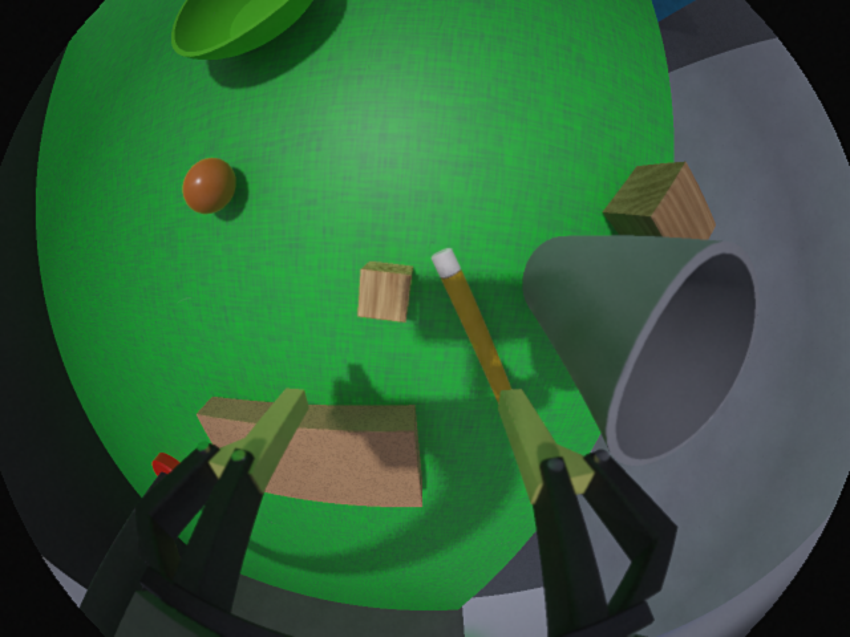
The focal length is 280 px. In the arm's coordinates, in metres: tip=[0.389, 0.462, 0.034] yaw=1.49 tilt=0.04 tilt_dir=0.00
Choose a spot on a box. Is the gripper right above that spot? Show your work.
Box: pixel (334, 451)
Where the gripper would land: (408, 335)
Error right in the image ≈ -0.050 m
Error up in the image ≈ -0.071 m
Image right, in the arm's axes = (cos(yaw), sin(yaw)) = (cos(1.49), sin(1.49)) = (0.081, 0.997)
Image up, in the arm's axes = (-sin(yaw), cos(yaw)) = (-0.997, 0.081)
Move = error right · image right + error up · image up = -0.050 · (0.081, 0.997) + (-0.071) · (-0.997, 0.081) = (0.067, -0.056) m
Goal = tip + move = (0.389, 0.462) + (0.067, -0.056) = (0.456, 0.406) m
Length of the move = √(0.067² + (-0.056)²) = 0.087 m
Lined up (within 0.02 m)? 0.087 ≥ 0.02, so no
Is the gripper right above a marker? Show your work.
Marker: pixel (470, 319)
Where the gripper would land: (408, 335)
Error right in the image ≈ 0.034 m
Error up in the image ≈ 0.014 m
Image right, in the arm's axes = (cos(yaw), sin(yaw)) = (cos(1.49), sin(1.49)) = (0.081, 0.997)
Image up, in the arm's axes = (-sin(yaw), cos(yaw)) = (-0.997, 0.081)
Move = error right · image right + error up · image up = 0.034 · (0.081, 0.997) + 0.014 · (-0.997, 0.081) = (-0.011, 0.035) m
Goal = tip + move = (0.389, 0.462) + (-0.011, 0.035) = (0.378, 0.497) m
Length of the move = √((-0.011)² + 0.035²) = 0.037 m
Lined up (within 0.02 m)? 0.037 ≥ 0.02, so no
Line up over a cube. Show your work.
Cube: pixel (660, 203)
Where the gripper would land: (408, 335)
Error right in the image ≈ 0.121 m
Error up in the image ≈ 0.083 m
Image right, in the arm's axes = (cos(yaw), sin(yaw)) = (cos(1.49), sin(1.49)) = (0.081, 0.997)
Image up, in the arm's axes = (-sin(yaw), cos(yaw)) = (-0.997, 0.081)
Move = error right · image right + error up · image up = 0.121 · (0.081, 0.997) + 0.083 · (-0.997, 0.081) = (-0.073, 0.127) m
Goal = tip + move = (0.389, 0.462) + (-0.073, 0.127) = (0.316, 0.589) m
Length of the move = √((-0.073)² + 0.127²) = 0.146 m
Lined up already (within 0.02 m)? 0.146 ≥ 0.02, so no
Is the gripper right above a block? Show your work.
Block: pixel (384, 291)
Where the gripper would land: (408, 335)
Error right in the image ≈ -0.009 m
Error up in the image ≈ 0.033 m
Image right, in the arm's axes = (cos(yaw), sin(yaw)) = (cos(1.49), sin(1.49)) = (0.081, 0.997)
Image up, in the arm's axes = (-sin(yaw), cos(yaw)) = (-0.997, 0.081)
Move = error right · image right + error up · image up = -0.009 · (0.081, 0.997) + 0.033 · (-0.997, 0.081) = (-0.034, -0.006) m
Goal = tip + move = (0.389, 0.462) + (-0.034, -0.006) = (0.355, 0.456) m
Length of the move = √((-0.034)² + (-0.006)²) = 0.035 m
Lined up (within 0.02 m)? 0.035 ≥ 0.02, so no
